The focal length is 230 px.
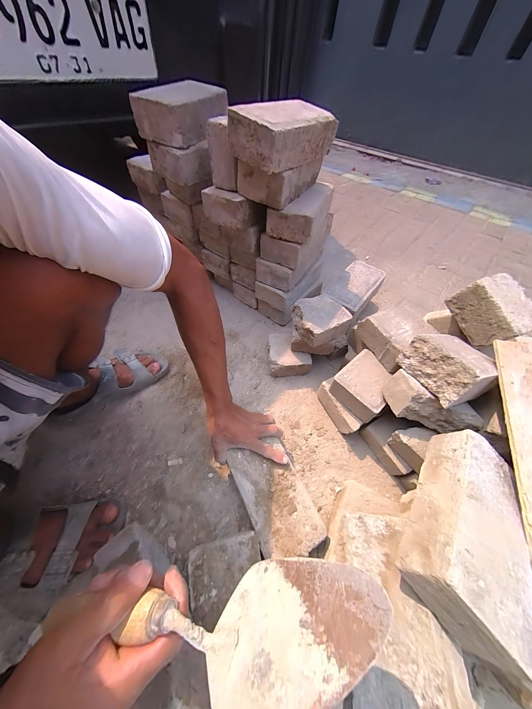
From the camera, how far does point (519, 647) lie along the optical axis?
199 millimetres

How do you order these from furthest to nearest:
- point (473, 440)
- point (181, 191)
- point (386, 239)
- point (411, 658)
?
point (386, 239), point (181, 191), point (473, 440), point (411, 658)

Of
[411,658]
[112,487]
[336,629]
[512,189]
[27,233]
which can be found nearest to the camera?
[336,629]

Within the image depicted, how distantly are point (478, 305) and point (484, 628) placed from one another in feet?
1.288

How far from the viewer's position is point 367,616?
13.9 cm

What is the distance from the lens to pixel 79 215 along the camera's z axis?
7.18 inches

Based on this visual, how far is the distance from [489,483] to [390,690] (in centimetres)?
24.9

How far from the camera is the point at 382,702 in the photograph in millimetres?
242

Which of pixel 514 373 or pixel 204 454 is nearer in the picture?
pixel 514 373

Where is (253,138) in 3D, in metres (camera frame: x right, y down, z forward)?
(-0.021, -0.351, 0.368)

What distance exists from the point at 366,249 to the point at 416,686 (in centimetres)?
108.9

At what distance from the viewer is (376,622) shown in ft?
0.440

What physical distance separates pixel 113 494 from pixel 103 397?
7.64 inches

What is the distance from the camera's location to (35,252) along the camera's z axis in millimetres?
176

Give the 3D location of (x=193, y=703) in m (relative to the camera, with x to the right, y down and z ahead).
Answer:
(-0.064, 0.308, 0.199)

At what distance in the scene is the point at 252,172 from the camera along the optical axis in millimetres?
429

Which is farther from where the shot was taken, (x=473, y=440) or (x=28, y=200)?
(x=473, y=440)

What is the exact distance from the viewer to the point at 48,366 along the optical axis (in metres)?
0.268

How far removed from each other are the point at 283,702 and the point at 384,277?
732 mm

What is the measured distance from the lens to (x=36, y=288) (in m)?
0.188

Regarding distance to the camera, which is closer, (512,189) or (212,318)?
(212,318)

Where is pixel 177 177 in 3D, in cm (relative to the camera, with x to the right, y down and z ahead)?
(-19.7, -39.4, 50.4)

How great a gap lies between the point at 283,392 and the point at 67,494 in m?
0.470
